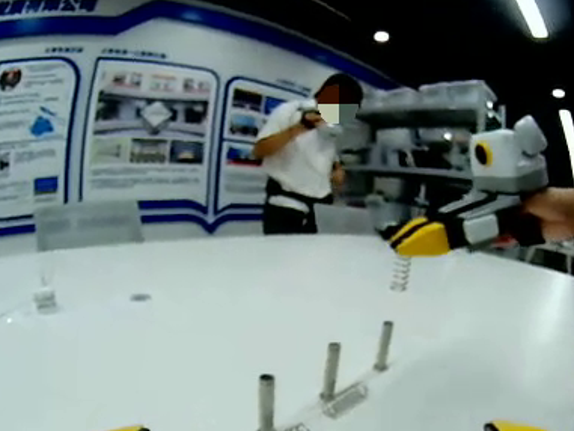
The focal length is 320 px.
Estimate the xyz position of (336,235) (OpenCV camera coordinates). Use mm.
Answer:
(234, 94, 1496)

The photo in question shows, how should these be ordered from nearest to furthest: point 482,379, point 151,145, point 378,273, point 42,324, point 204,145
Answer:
1. point 482,379
2. point 42,324
3. point 378,273
4. point 151,145
5. point 204,145

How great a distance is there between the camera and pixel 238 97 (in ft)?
7.915

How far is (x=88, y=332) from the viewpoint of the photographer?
351 millimetres

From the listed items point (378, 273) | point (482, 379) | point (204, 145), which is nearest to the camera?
point (482, 379)

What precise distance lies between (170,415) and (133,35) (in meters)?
2.436

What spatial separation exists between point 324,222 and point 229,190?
1.108 metres

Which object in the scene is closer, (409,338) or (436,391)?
(436,391)

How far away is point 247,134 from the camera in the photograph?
98.58 inches

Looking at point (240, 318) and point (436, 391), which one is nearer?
point (436, 391)

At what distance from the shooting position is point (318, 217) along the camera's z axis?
1571 millimetres

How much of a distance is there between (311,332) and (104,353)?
0.274m

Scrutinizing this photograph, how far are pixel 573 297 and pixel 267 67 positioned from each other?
2604mm

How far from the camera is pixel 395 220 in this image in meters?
2.539

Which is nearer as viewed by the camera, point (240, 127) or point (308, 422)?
point (308, 422)

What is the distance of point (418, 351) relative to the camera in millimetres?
363

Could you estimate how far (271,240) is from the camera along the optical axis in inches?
47.91

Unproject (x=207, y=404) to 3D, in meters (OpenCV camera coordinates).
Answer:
(-0.075, 0.163, 0.241)

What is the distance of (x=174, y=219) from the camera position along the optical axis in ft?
7.330

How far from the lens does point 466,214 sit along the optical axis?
26.4cm

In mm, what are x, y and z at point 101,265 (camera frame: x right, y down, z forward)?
(-462, 102, 693)

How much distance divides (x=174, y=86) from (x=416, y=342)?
2.284 metres

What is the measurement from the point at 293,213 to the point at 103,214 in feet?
2.998
